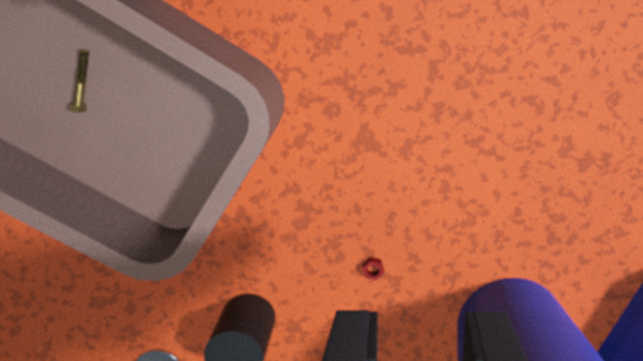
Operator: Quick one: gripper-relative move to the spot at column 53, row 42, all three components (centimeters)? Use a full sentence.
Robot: To touch the spot at column 53, row 42, the robot must shift its gripper 15.4 cm left, 6.6 cm up and 11.6 cm forward.
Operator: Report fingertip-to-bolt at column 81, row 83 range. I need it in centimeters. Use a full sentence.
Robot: From the end effector fingertips to the bolt at column 81, row 83 it is 18.7 cm.
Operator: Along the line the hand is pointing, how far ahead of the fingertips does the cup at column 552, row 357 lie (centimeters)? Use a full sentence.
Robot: The approach-axis offset between the TCP and the cup at column 552, row 357 is 5.5 cm.
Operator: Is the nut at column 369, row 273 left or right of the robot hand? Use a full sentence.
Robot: Horizontally, the nut at column 369, row 273 is offset from the gripper to the left.
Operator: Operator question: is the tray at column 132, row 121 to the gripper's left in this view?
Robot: yes
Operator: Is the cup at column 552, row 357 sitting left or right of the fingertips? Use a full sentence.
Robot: Relative to my fingers, the cup at column 552, row 357 is on my right.
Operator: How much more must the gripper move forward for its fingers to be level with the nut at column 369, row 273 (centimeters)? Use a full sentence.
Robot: Along where the gripper points, the separation between its tips and the nut at column 369, row 273 is 12.2 cm.
